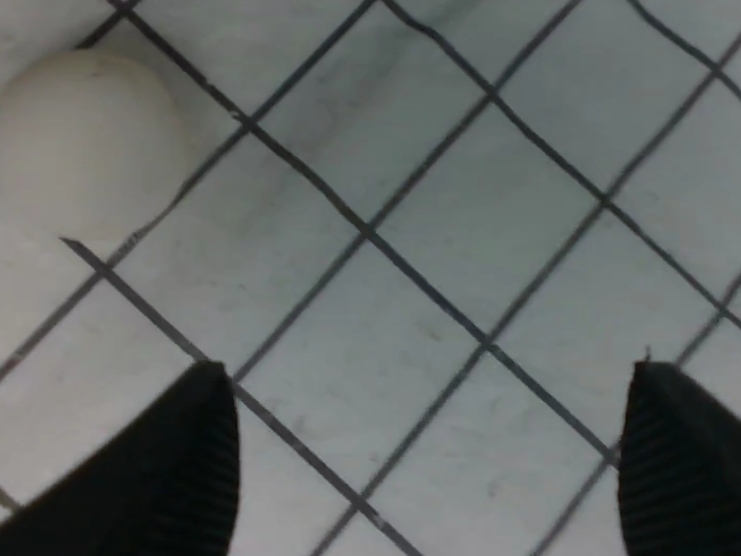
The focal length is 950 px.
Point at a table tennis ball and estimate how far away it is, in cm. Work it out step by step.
Pixel: (89, 148)
Edges: (34, 64), (142, 225)
Size in the image = √((142 - 34)² + (225 - 64)²) = 194 px
True size ≈ 4.0 cm
Depth = focal length · true size / size in the image = 950 · 4.0 / 194 = 19.6 cm
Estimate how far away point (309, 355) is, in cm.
22.5
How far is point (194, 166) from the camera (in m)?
0.227
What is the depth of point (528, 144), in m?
0.244
